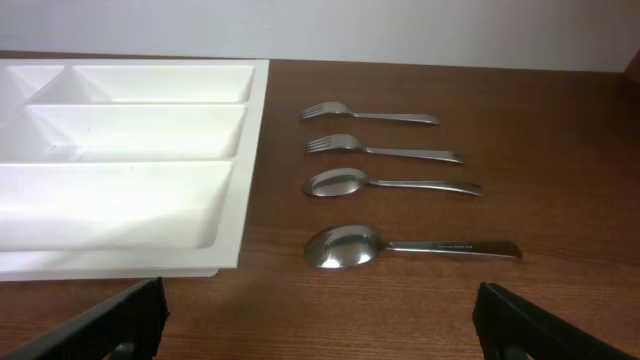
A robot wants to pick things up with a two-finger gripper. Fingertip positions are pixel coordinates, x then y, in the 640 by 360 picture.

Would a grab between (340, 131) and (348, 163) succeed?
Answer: Yes

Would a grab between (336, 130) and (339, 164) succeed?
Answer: Yes

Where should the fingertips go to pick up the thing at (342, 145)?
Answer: [[337, 162], [345, 133]]

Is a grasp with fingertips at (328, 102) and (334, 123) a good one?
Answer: Yes

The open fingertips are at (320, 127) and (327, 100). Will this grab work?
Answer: Yes

